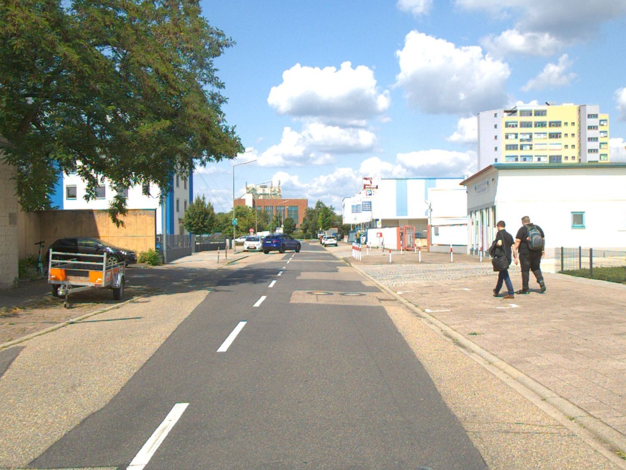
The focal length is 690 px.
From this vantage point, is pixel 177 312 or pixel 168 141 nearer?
pixel 177 312

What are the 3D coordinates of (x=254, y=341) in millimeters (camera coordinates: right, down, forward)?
(-861, 1485, 10087)

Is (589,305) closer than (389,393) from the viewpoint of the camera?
No

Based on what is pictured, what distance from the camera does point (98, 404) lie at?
6.50 metres

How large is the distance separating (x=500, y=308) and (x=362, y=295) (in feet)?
17.8

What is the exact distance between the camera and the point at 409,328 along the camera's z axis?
12.1 metres

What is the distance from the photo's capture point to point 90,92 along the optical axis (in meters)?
16.9

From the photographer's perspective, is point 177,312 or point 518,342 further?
point 177,312

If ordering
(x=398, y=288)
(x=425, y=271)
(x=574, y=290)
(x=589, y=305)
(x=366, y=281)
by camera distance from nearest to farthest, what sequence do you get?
(x=589, y=305), (x=574, y=290), (x=398, y=288), (x=366, y=281), (x=425, y=271)

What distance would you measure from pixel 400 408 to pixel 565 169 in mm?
29684

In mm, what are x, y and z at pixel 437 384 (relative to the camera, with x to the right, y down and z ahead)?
(1328, 1516, 7317)

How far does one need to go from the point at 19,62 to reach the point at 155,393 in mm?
12939

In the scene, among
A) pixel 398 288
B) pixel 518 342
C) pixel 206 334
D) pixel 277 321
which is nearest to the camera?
pixel 518 342

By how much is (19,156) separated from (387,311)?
33.4ft

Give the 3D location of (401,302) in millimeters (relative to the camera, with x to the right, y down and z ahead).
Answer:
(2268, 1651, 17666)

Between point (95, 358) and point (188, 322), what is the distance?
3863mm

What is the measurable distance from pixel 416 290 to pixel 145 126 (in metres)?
8.85

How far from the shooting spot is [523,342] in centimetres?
1007

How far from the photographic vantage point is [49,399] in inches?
266

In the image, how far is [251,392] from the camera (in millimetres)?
6738

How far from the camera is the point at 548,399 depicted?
22.1 feet

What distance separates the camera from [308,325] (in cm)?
1206

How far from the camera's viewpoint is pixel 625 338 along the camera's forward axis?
9.78m
